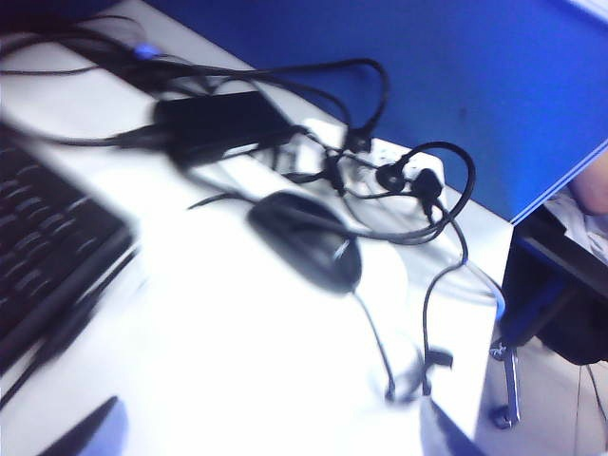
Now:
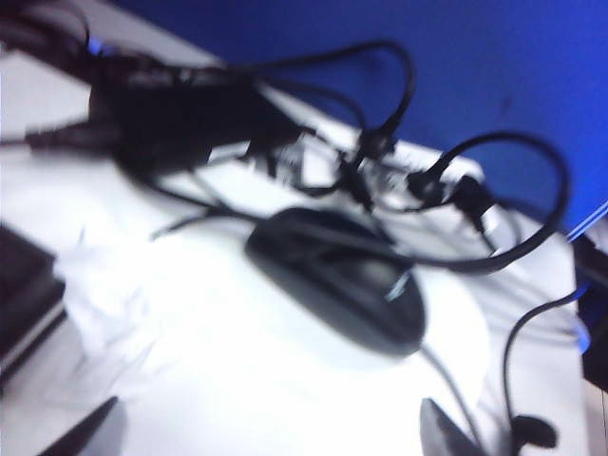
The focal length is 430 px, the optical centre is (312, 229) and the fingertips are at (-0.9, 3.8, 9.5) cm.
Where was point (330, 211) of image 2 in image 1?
[306, 197]
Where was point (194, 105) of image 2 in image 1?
[218, 114]
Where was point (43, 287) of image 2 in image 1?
[121, 237]
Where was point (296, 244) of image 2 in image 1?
[277, 219]
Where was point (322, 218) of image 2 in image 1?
[299, 201]
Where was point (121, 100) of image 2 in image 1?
[172, 111]
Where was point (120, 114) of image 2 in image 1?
[172, 122]
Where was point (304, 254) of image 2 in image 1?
[282, 225]
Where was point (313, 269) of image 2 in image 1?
[287, 235]
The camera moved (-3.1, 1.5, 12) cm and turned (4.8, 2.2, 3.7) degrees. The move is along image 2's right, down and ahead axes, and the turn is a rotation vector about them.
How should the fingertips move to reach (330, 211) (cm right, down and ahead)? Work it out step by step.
Match in image 1: (306, 197)
Lens distortion: small
With the camera's turn undone = (306, 197) rotated by (-4.8, -2.2, -3.7) degrees = (289, 234)
Parallax in x = 289 - 330 = -41 px
Pixels from centre = 289 - 312 = -23 px
Depth = (focal length * move right - pixels from centre * move ahead) / parallax = (430 * (-3.1) - (-23) * 12) / (-41) = (-1333 - (-276)) / (-41) = -1057 / (-41) = 25.8 cm
Right of the camera = (x - centre x) * depth / focal length = (330 - 312) * 25.8 / 430 = 1.1 cm
Down from the camera = (y - centre y) * depth / focal length = (211 - 229) * 25.8 / 430 = -1.1 cm
From the fingertips = (right, down, depth) - fingertips = (1.1, -1.1, 25.8) - (-0.9, 3.8, 9.5) = (2.0, -4.9, 16.3) cm
If I closed now, would that point be between the fingertips? no
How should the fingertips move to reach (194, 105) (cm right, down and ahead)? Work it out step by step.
Match in image 1: (218, 114)
Lens distortion: small
With the camera's turn undone = (218, 114) rotated by (-4.8, -2.2, -3.7) degrees = (196, 158)
Parallax in y = 158 - 105 = 53 px
Pixels from centre = 158 - 229 = -71 px
Depth = (focal length * move down - pixels from centre * move ahead) / parallax = (430 * 1.5 - (-71) * 12) / 53 = (645 - (-852)) / 53 = 1497 / 53 = 28.2 cm
Right of the camera = (x - centre x) * depth / focal length = (194 - 312) * 28.2 / 430 = -7.7 cm
Down from the camera = (y - centre y) * depth / focal length = (105 - 229) * 28.2 / 430 = -8.1 cm
From the fingertips = (right, down, depth) - fingertips = (-7.7, -8.1, 28.2) - (-0.9, 3.8, 9.5) = (-6.8, -11.9, 18.7) cm
If I closed now, would that point be between the fingertips? no
